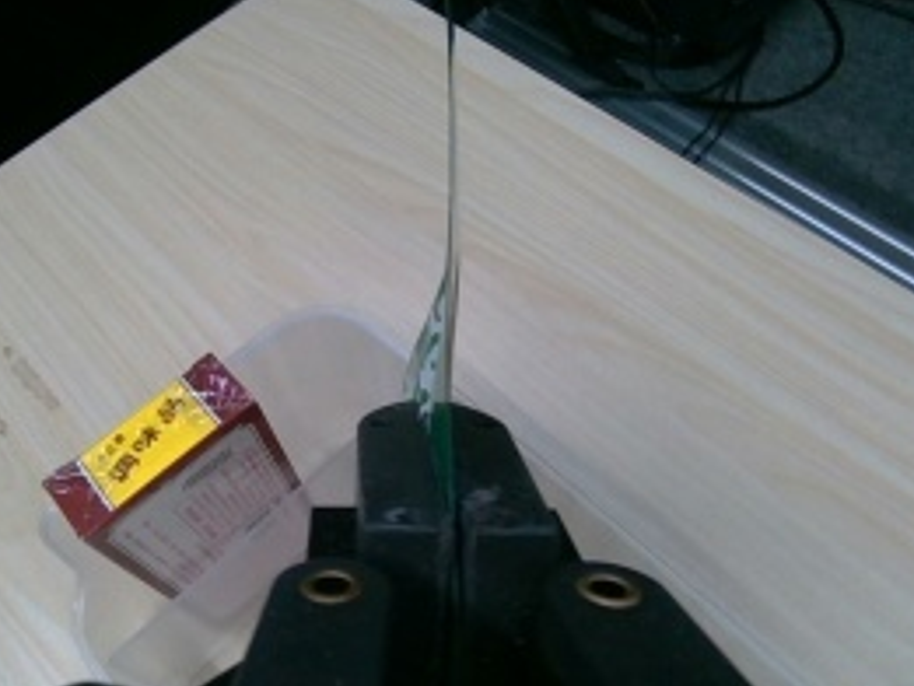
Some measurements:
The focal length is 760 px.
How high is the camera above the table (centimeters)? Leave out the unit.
30.6
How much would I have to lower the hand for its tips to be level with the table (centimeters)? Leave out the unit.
20.2
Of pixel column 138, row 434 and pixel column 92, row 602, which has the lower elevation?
pixel column 92, row 602
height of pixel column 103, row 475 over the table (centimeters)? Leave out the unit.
12.6
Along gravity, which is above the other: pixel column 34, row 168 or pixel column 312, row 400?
pixel column 312, row 400
